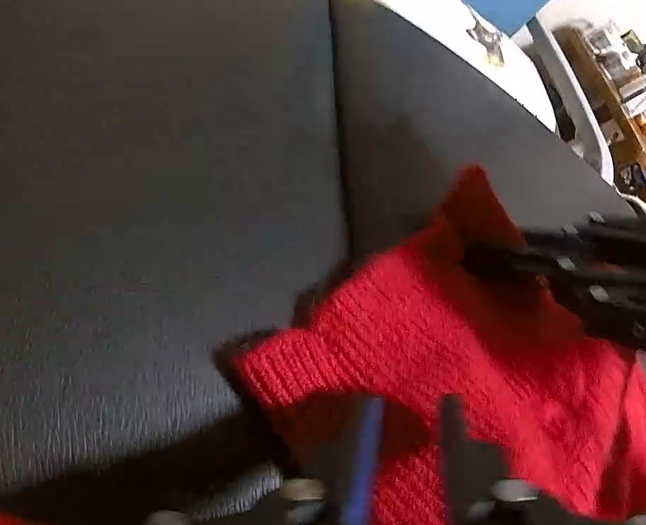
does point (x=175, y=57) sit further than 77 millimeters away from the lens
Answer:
Yep.
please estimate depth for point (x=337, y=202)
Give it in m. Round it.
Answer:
0.20 meters.
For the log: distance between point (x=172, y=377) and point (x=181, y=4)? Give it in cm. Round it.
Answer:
18 centimeters.
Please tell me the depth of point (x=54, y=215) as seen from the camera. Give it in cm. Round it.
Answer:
12 centimeters.
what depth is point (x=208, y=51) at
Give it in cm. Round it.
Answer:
19 centimeters.
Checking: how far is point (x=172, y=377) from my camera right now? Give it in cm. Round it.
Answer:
13 centimeters.
